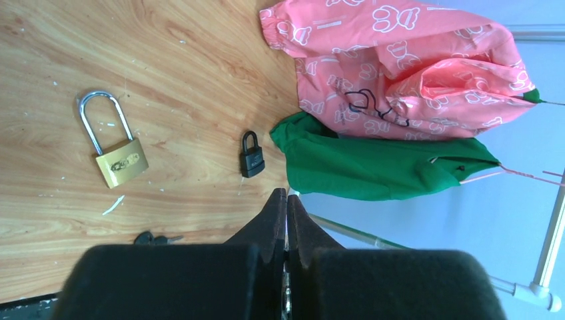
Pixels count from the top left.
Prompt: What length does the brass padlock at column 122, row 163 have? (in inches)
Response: 4.5 in

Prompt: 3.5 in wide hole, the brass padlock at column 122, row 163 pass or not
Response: yes

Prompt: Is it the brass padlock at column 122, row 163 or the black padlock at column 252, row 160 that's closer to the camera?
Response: the brass padlock

